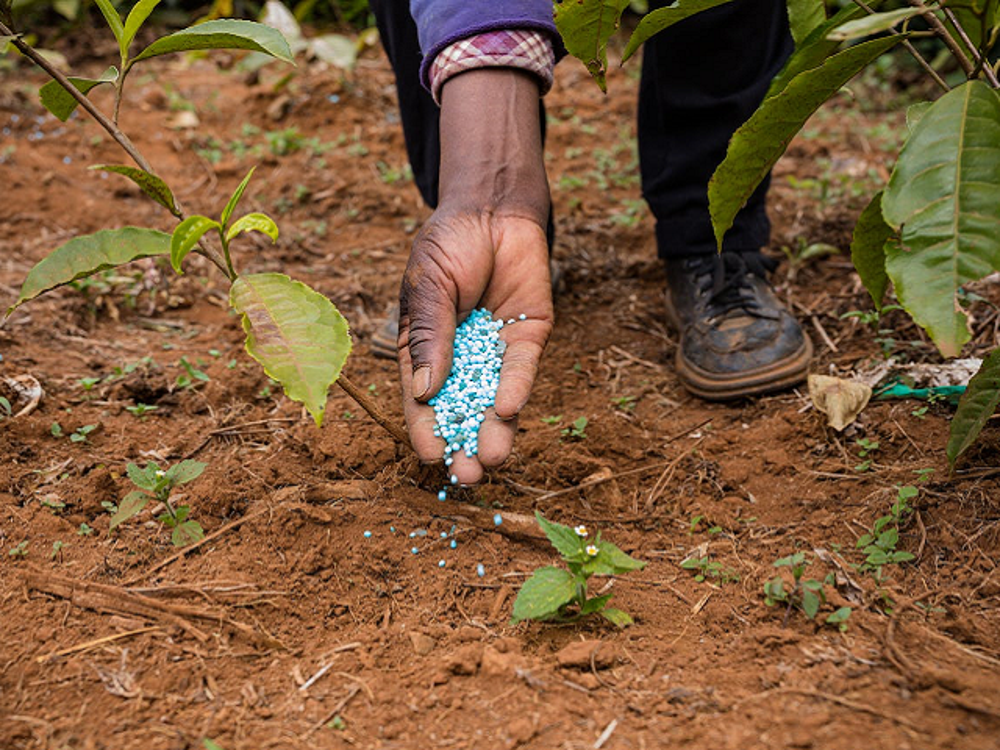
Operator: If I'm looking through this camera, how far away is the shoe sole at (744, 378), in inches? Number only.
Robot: 46.1
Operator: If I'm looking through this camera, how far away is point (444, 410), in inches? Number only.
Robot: 40.0
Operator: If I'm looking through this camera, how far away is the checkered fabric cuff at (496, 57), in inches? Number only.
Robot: 42.9
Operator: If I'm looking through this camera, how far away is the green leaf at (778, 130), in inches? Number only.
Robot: 36.1
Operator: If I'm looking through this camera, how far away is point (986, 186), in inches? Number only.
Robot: 32.7
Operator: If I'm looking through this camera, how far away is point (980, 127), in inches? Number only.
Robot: 33.1
